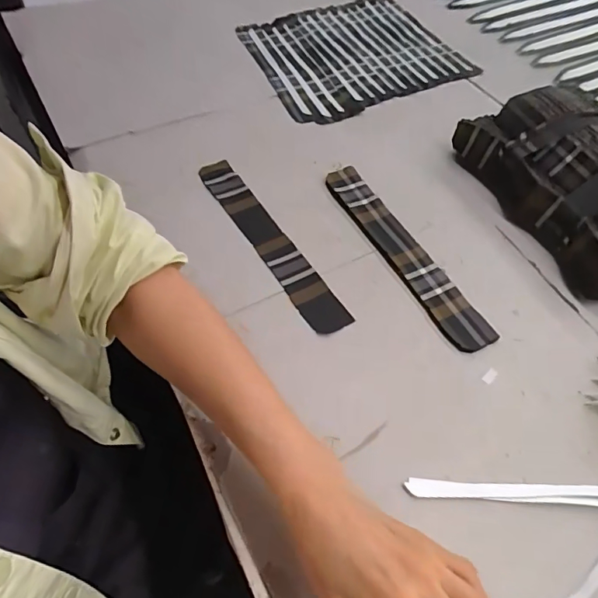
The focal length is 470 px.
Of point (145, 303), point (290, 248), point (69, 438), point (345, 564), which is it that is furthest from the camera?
point (290, 248)

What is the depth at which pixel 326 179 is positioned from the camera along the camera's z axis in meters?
0.563

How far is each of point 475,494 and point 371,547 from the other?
0.416 ft

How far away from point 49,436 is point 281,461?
19.6cm

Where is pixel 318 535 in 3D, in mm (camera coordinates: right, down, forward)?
(11, 142, 283)

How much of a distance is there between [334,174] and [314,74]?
218mm

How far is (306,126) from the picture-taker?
633mm

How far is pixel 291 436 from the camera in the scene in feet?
1.023

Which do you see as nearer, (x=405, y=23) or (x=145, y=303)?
(x=145, y=303)

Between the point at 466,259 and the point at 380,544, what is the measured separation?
315 mm

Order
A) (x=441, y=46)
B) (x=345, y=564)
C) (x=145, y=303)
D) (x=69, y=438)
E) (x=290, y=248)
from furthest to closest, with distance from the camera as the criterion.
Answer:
1. (x=441, y=46)
2. (x=290, y=248)
3. (x=69, y=438)
4. (x=145, y=303)
5. (x=345, y=564)

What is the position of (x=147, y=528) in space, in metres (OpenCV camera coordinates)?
(-0.158, 0.239, 0.491)

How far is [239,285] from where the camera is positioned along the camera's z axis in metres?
0.469

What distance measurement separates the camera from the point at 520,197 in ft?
1.767

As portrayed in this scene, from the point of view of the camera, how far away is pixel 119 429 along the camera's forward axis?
411 millimetres

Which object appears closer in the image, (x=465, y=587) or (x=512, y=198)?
(x=465, y=587)

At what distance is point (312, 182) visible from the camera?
568 millimetres

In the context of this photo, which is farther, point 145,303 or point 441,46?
point 441,46

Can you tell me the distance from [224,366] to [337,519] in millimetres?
120

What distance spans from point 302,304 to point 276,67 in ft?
1.377

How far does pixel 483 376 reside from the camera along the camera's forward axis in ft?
1.391

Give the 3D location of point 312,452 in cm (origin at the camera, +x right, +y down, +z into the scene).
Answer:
(0.9, 10.2, 31.3)

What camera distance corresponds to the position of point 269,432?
30.9 cm
